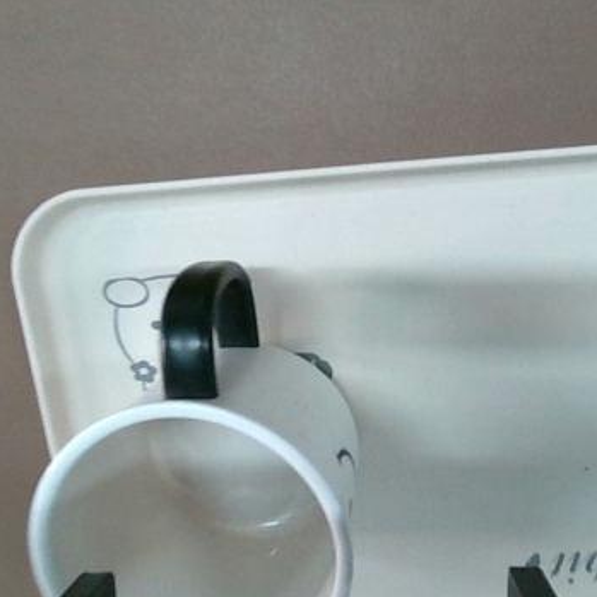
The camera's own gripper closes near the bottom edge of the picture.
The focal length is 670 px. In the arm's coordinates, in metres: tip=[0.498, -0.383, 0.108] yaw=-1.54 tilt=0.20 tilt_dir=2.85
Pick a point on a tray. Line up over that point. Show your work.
Tray: at (579, 339)
Going straight down, the gripper lands at: (328, 520)
Error right in the picture ≈ 0.091 m
Error up in the picture ≈ 0.030 m
Picture right, in the arm's axes = (cos(yaw), sin(yaw)) = (cos(-1.54), sin(-1.54)) = (0.031, -1.000)
Picture up, in the arm's axes = (-sin(yaw), cos(yaw)) = (1.000, 0.031)
Move = error right × picture right + error up × picture up = 0.091 × (0.031, -1.000) + 0.030 × (1.000, 0.031) = (0.033, -0.090) m
Target = tip + move = (0.498, -0.383) + (0.033, -0.090) = (0.531, -0.473) m
Distance to move = √(0.033² + (-0.090)²) = 0.096 m
Lined up before the move (within 0.02 m)? 0.096 ≥ 0.02, so no
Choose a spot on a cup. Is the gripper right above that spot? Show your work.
Cup: at (209, 493)
Going straight down, the gripper lands at: (328, 520)
Error right in the picture ≈ -0.059 m
Error up in the picture ≈ -0.033 m, ignoring height (the point only appears above the landing spot because of the viewpoint)
Picture right, in the arm's axes = (cos(yaw), sin(yaw)) = (cos(-1.54), sin(-1.54)) = (0.031, -1.000)
Picture up, in the arm's axes = (-sin(yaw), cos(yaw)) = (1.000, 0.031)
Move = error right × picture right + error up × picture up = -0.059 × (0.031, -1.000) + (-0.033) × (1.000, 0.031) = (-0.035, 0.058) m
Target = tip + move = (0.498, -0.383) + (-0.035, 0.058) = (0.463, -0.325) m
Distance to move = √((-0.035)² + 0.058²) = 0.068 m
Lined up (within 0.02 m)? 0.068 ≥ 0.02, so no
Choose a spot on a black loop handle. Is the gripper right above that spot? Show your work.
Black loop handle: at (209, 300)
Going straight down, the gripper lands at: (328, 520)
Error right in the picture ≈ -0.036 m
Error up in the picture ≈ 0.061 m
Picture right, in the arm's axes = (cos(yaw), sin(yaw)) = (cos(-1.54), sin(-1.54)) = (0.031, -1.000)
Picture up, in the arm's axes = (-sin(yaw), cos(yaw)) = (1.000, 0.031)
Move = error right × picture right + error up × picture up = -0.036 × (0.031, -1.000) + 0.061 × (1.000, 0.031) = (0.060, 0.038) m
Target = tip + move = (0.498, -0.383) + (0.060, 0.038) = (0.558, -0.345) m
Distance to move = √(0.060² + 0.038²) = 0.071 m
Lined up (within 0.02 m)? 0.071 ≥ 0.02, so no
